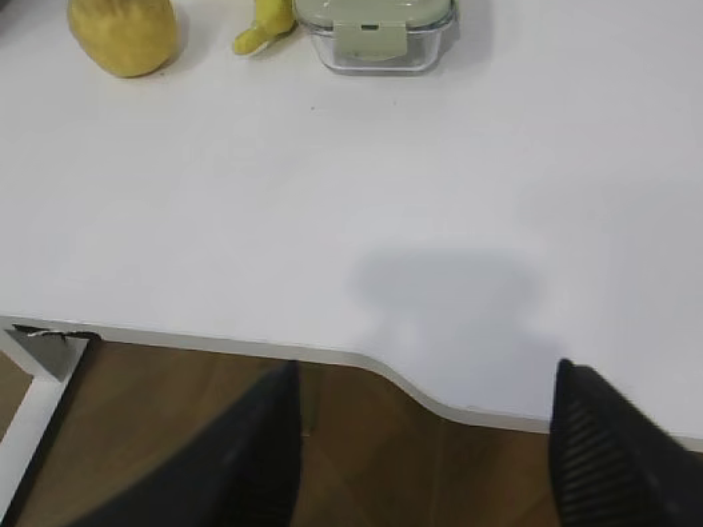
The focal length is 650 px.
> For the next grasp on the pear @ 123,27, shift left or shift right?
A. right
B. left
B
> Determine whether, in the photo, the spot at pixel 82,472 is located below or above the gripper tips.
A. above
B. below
B
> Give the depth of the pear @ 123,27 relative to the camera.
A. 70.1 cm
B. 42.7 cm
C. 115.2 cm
B
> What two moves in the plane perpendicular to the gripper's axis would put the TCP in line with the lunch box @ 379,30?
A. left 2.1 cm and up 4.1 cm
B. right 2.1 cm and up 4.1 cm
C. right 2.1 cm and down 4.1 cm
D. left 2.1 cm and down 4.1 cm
A
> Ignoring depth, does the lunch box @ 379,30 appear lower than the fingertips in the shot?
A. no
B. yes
A
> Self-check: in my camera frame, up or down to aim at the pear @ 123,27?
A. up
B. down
A
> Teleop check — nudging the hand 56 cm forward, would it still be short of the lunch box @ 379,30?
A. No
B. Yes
A
